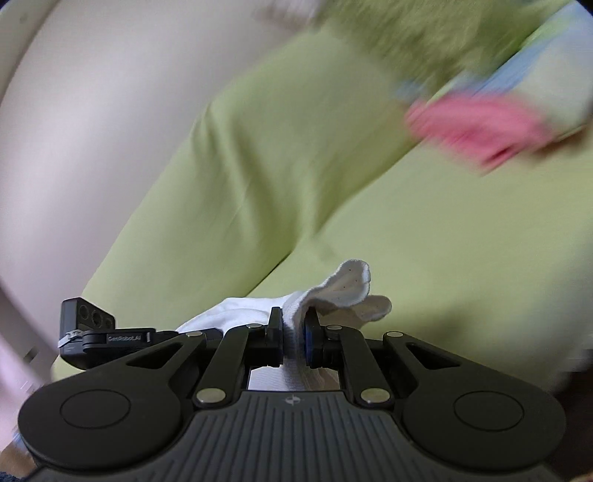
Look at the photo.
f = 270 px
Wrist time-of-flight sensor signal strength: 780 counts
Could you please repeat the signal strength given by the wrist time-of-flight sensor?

780 counts

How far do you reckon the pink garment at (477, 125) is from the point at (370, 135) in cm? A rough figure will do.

~32 cm

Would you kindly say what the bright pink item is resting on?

The green sofa

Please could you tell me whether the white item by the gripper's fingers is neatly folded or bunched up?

Bunched up

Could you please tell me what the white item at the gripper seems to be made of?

It seems to be made of soft fabric.

